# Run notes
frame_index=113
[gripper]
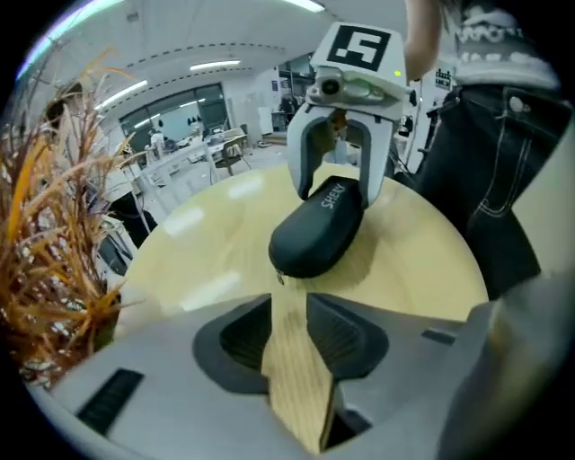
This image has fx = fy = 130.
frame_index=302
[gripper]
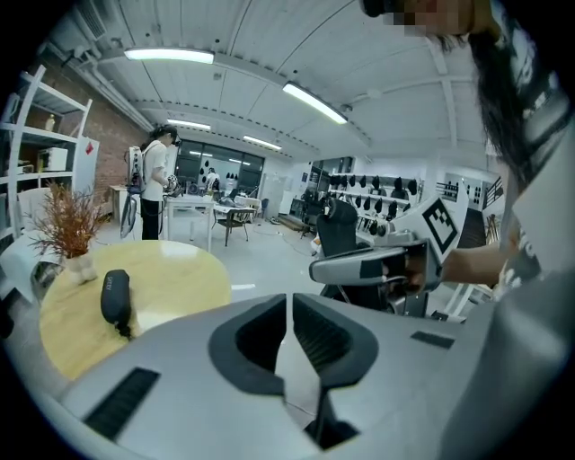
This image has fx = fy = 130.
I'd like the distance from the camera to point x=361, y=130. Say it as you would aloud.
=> Two hundred thirty-five centimetres
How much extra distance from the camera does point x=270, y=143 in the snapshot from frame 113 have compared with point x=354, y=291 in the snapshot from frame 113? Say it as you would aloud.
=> Three hundred seventy-eight centimetres
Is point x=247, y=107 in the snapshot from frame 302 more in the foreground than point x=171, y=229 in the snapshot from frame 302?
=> No
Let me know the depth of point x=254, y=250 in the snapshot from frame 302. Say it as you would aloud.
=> Two hundred thirty-two centimetres
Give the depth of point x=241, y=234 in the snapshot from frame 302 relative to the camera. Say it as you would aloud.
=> Two hundred ninety-two centimetres
